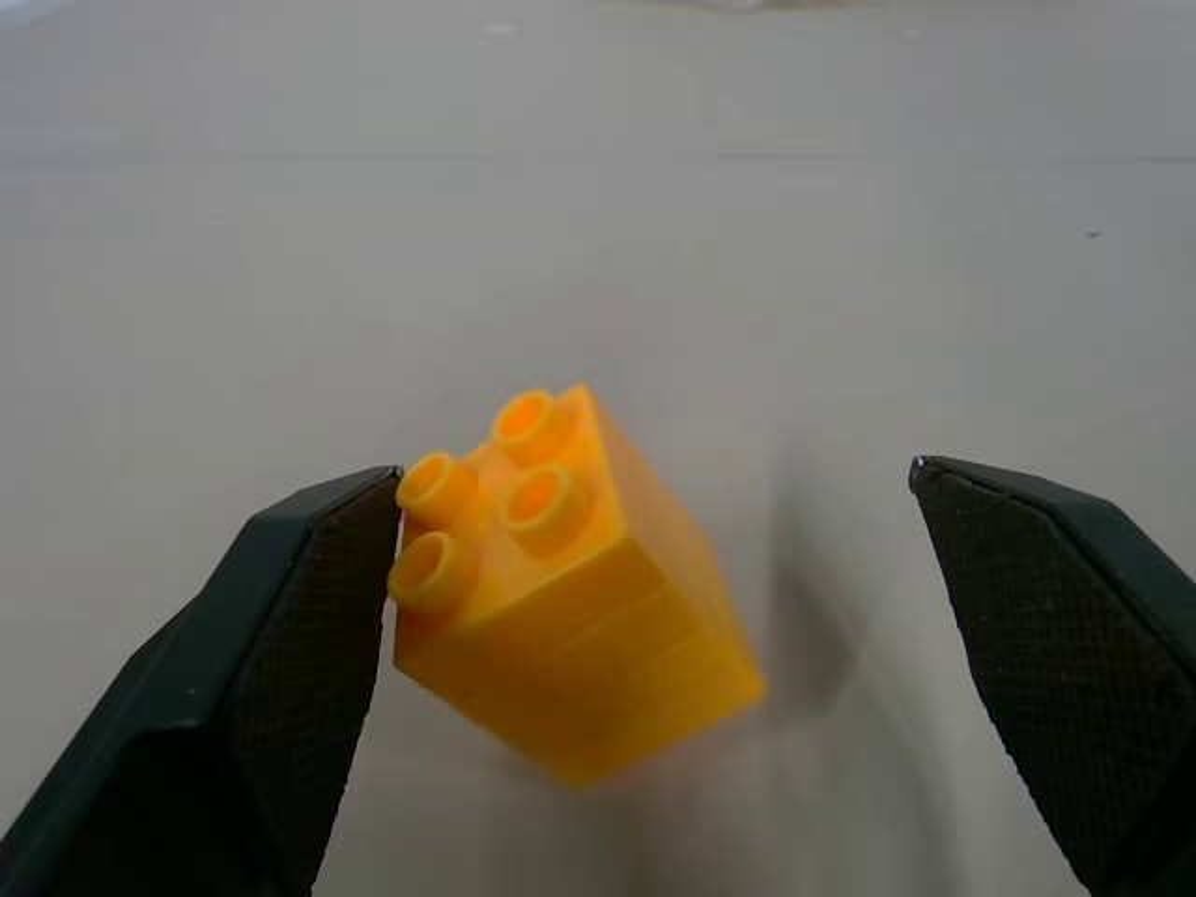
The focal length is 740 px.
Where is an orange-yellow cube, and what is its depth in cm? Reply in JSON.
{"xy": [570, 606], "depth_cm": 8.5}
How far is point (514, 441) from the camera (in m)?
0.10
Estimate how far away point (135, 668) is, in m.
0.06
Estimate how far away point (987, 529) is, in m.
0.08
